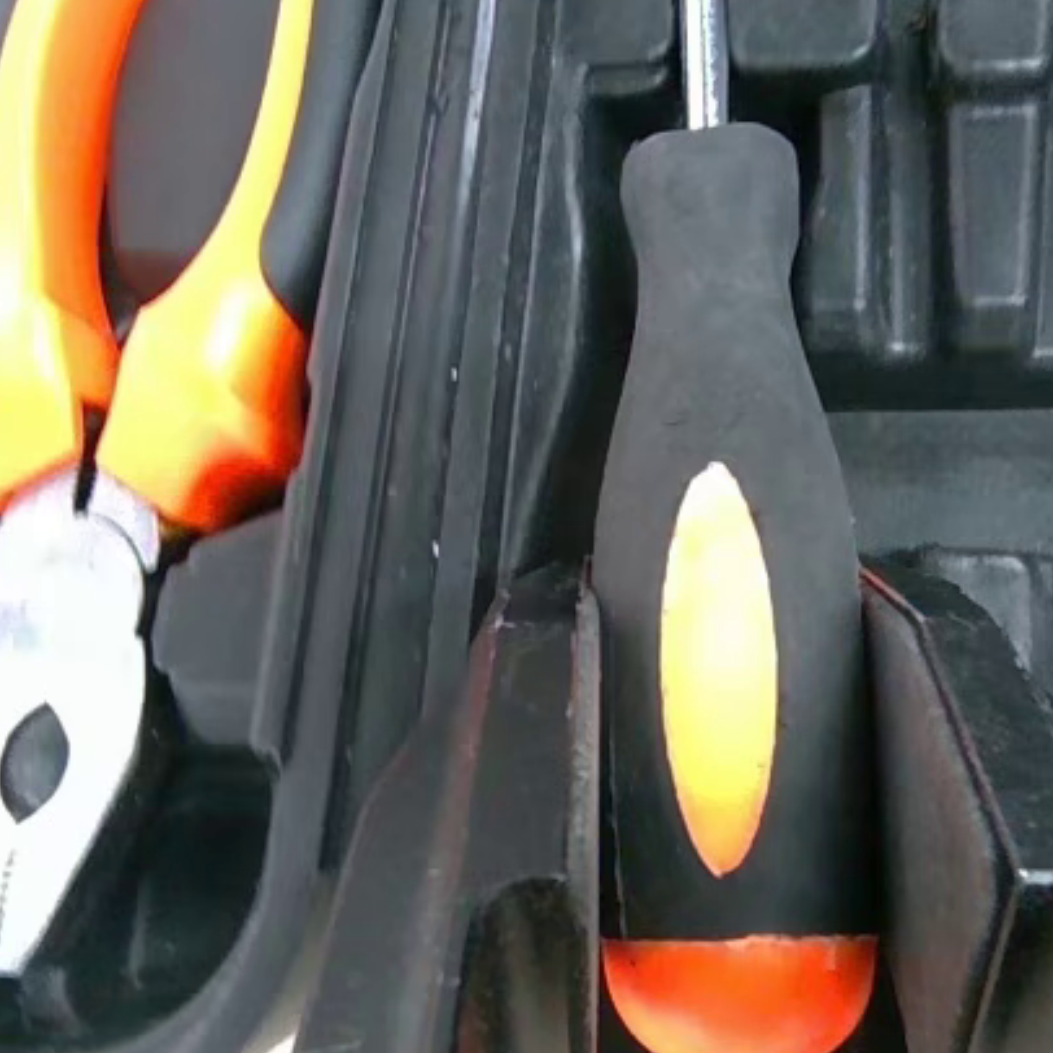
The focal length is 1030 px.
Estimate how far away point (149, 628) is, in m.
0.106
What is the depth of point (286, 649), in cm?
9.6
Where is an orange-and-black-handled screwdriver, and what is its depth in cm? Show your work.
Position in the image: (714, 641)
Edges: (600, 498), (844, 492)
Size in the image = √((844 - 600)² + (498 - 492)²) = 244 px
Physical size ≈ 2.0 cm
Distance from the camera = focal length × physical size / size in the image = 1030 × 2.0 / 244 = 8.4 cm
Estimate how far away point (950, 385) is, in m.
0.112
